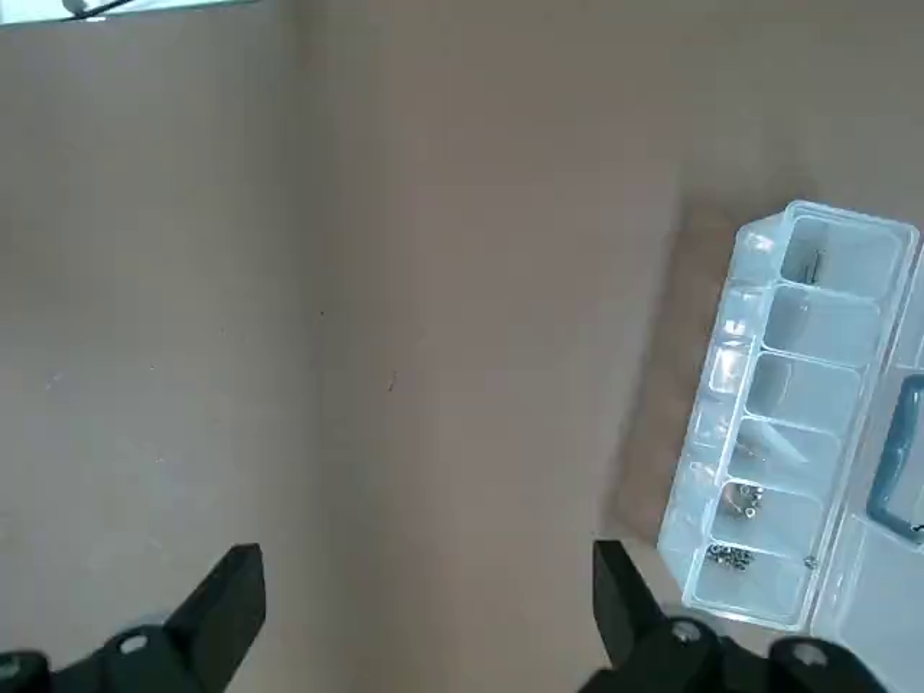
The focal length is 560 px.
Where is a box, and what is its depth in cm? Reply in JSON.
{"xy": [787, 462], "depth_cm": 49.3}
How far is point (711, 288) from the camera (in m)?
0.547
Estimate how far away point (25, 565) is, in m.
0.588
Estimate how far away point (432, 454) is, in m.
0.570
